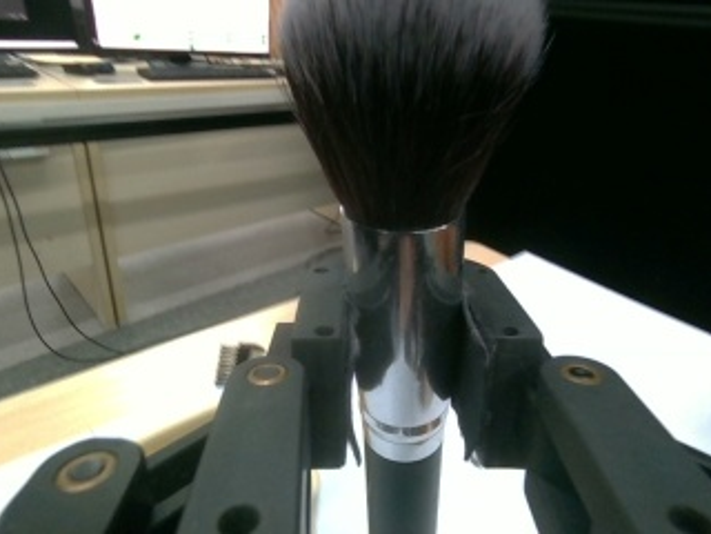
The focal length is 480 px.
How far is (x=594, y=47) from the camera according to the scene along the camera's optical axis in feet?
3.515

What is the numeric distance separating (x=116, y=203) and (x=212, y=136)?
353 millimetres

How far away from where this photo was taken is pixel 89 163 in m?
1.297

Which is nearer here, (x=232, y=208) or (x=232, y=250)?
(x=232, y=208)

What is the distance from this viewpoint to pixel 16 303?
134.4 cm

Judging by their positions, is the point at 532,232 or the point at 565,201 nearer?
the point at 565,201

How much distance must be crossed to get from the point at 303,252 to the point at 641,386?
66.94 inches

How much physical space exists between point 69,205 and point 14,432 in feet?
3.544

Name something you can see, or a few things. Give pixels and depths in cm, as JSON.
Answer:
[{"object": "makeup brush", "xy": [403, 223], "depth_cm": 7.8}]

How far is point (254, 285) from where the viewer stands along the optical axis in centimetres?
186.3

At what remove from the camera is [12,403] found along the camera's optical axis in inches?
16.21

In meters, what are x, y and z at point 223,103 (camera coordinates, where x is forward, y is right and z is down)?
(1.188, -0.327, -0.404)

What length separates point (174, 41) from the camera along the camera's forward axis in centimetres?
157.5

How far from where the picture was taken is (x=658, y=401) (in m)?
0.458

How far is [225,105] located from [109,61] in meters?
0.661

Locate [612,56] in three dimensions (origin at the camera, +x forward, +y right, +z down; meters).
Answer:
(1.038, 0.554, -0.454)

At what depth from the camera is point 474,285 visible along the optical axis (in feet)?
0.308

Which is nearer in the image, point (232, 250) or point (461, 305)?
point (461, 305)
